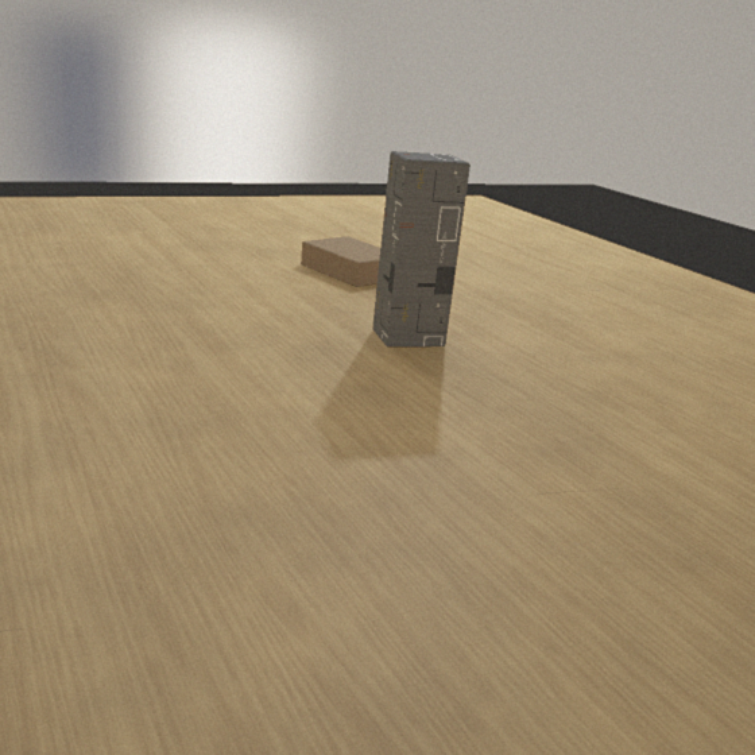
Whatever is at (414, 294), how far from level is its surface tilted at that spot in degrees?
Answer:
90°
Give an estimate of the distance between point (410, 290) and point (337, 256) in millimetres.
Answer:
141 millimeters
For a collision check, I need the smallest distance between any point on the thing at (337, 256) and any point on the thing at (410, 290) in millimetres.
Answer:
89 millimeters
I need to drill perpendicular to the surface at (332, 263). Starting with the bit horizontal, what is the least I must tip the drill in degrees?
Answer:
0°
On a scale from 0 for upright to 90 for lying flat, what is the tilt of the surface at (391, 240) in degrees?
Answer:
1°
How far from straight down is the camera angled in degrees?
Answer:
68°
